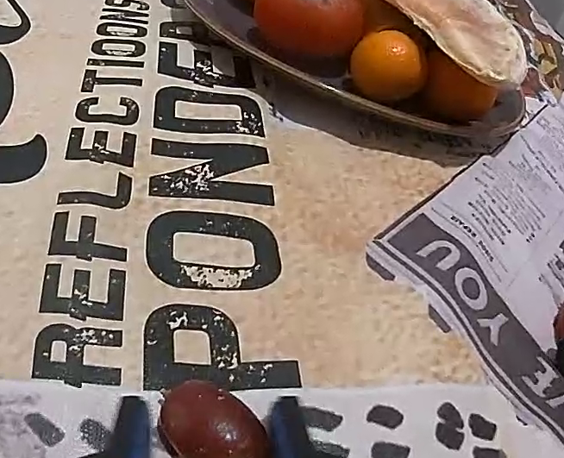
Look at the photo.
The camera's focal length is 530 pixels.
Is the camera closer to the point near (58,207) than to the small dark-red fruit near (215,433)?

no

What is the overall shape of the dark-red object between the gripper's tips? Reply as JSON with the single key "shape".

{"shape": "oval"}

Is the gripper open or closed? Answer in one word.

Open

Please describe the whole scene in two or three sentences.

A camera looks down at a surface covered with printed fabric or paper in beige and white, with big dark lettering. A plate holding orange and red fruit and a pale, flat piece of food sits at the top, and a printed sheet lies on the right. At the bottom, a shiny dark-red object sits between the two dark tips of a gripper.

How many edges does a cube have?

A cube has twelve edges.

